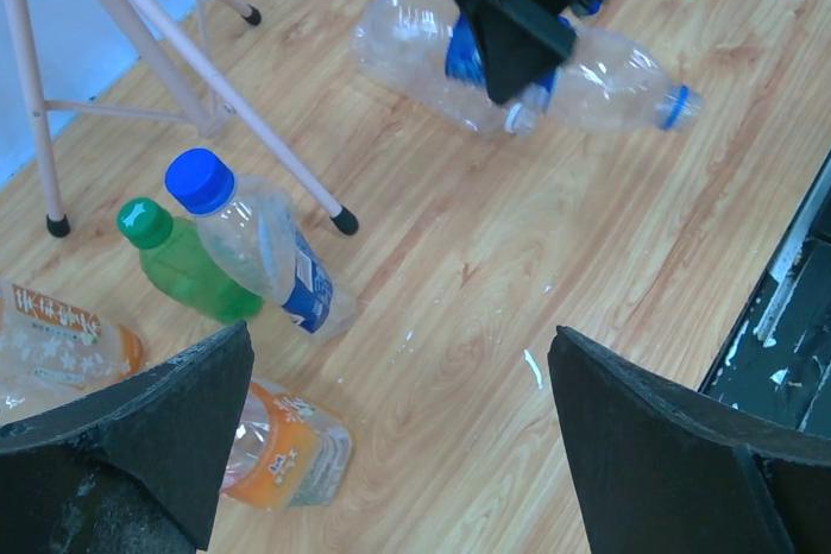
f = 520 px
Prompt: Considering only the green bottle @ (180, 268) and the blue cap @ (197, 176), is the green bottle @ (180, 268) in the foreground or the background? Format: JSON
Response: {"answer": "the background"}

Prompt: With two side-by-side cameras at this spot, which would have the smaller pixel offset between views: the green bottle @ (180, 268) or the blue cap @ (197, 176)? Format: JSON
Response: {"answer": "the green bottle"}

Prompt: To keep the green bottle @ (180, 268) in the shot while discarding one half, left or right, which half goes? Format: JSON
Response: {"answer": "right"}

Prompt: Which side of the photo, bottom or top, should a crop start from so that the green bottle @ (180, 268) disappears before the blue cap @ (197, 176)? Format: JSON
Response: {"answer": "bottom"}

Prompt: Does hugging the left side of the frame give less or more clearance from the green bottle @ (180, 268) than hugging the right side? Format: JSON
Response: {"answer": "less"}

